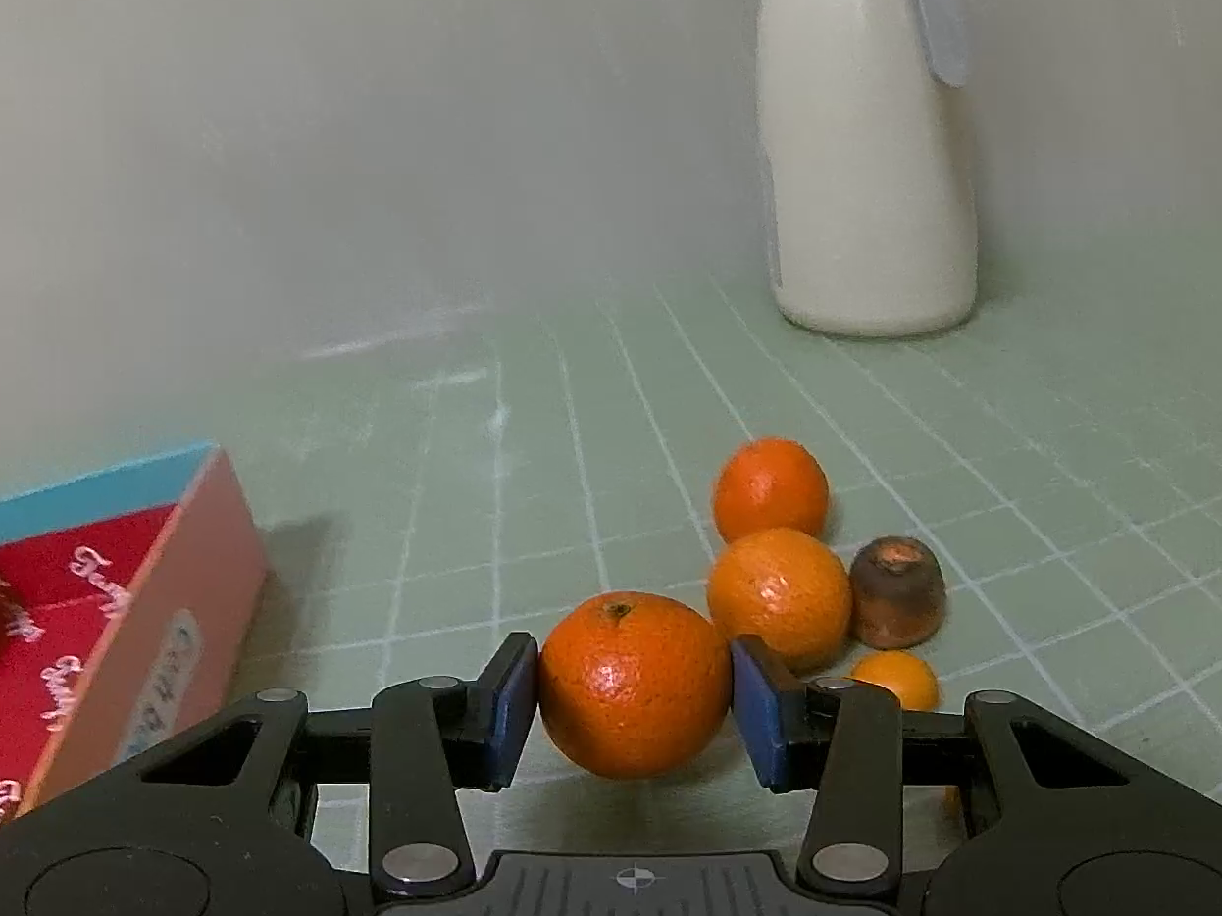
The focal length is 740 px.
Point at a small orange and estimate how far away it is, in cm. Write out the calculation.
Location: (770, 484)
Endpoints: (713, 492), (827, 484)
Span in the image = √((827 - 713)² + (492 - 484)²) = 114 px
Physical span ≈ 3.6 cm
Depth = focal length · physical span / span in the image = 740 · 3.6 / 114 = 23.4 cm
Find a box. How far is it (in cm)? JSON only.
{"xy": [61, 627], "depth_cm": 24.2}
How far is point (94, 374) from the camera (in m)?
0.46
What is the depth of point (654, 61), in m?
0.42
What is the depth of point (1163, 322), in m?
0.36
